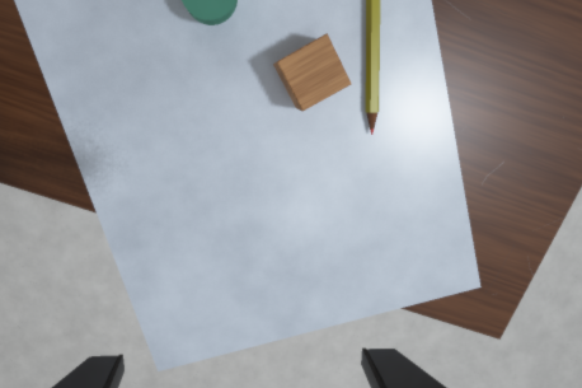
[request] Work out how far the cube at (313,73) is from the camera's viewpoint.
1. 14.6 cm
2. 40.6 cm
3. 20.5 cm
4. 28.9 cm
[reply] 4
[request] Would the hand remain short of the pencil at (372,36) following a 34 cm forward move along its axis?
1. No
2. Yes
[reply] 1
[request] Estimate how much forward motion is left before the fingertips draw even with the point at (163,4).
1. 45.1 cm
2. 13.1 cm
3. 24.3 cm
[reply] 3
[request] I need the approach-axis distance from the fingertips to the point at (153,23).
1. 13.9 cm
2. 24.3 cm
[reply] 2
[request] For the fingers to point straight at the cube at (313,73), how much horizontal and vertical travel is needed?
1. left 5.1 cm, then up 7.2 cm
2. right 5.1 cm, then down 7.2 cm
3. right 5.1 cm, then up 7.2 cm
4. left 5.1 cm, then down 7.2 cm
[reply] 3
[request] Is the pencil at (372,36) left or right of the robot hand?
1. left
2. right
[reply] 2
